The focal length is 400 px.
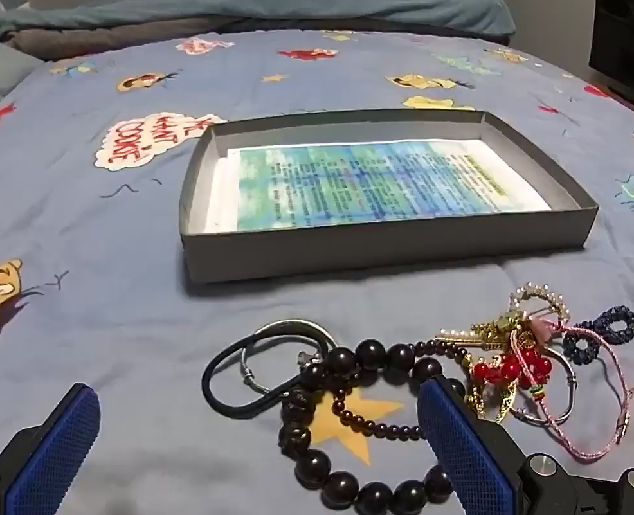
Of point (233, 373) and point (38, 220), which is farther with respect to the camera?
point (38, 220)

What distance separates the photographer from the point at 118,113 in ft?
1.61

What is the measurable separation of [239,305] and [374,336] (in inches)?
3.06

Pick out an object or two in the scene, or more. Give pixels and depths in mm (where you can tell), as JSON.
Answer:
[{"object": "pink cord bracelet", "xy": [601, 416]}, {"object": "shallow grey box", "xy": [389, 252], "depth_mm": 233}, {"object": "blue beaded bracelet", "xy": [606, 330]}, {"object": "folded blanket", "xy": [260, 8], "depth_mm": 1018}, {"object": "blue cartoon bedspread", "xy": [67, 210], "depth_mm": 296}, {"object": "dark bead bracelet", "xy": [363, 493]}]

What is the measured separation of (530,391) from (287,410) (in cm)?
11.7

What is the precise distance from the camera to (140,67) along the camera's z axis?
71.2 centimetres

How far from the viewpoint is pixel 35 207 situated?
0.976 ft

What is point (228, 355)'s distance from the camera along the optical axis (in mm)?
190

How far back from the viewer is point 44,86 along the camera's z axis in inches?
25.57

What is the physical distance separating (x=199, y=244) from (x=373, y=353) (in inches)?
4.36

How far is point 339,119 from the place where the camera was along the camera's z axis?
373 mm

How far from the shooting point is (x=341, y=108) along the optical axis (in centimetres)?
47.6

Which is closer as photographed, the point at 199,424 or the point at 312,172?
the point at 199,424

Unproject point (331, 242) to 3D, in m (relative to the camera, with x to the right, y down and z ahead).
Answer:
(0.008, -0.009, 0.222)

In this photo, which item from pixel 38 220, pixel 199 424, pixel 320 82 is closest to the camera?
pixel 199 424

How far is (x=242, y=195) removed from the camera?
0.31 meters

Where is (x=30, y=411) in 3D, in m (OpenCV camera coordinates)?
(-0.134, 0.073, 0.141)

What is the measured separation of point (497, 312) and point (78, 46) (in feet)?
4.11
